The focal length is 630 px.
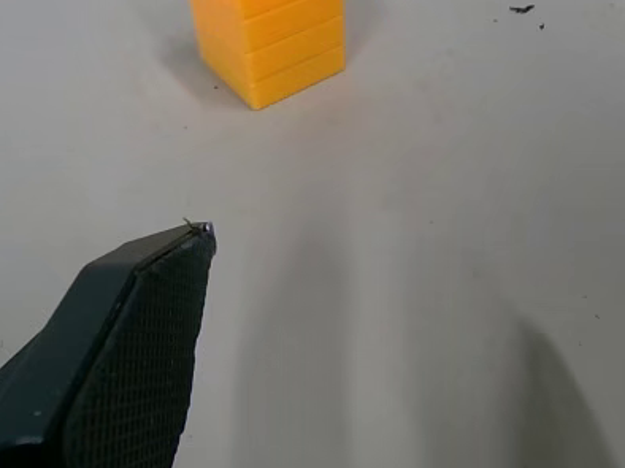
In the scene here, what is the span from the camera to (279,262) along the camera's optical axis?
144 mm

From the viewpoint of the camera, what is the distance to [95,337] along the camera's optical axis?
6.7 centimetres

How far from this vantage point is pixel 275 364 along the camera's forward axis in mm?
128

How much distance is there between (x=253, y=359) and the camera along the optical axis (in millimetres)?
129

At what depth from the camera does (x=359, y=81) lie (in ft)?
0.614

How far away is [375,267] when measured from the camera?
142mm

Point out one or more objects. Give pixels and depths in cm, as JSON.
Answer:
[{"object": "yellow-orange cube", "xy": [262, 0], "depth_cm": 15.4}]

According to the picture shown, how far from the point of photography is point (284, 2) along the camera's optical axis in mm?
158

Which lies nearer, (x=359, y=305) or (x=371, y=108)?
(x=359, y=305)

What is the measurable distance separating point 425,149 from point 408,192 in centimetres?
1.7

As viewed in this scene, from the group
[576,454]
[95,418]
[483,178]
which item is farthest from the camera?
[483,178]

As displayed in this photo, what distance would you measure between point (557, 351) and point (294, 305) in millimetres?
56

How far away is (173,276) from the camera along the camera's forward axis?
0.278 ft

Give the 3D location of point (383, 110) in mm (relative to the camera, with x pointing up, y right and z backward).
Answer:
(36, 20, -178)

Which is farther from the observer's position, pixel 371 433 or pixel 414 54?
pixel 414 54

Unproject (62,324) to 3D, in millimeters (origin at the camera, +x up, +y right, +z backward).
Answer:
(-10, -26, -70)

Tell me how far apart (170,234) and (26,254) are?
0.071m

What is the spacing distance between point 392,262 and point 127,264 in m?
0.076
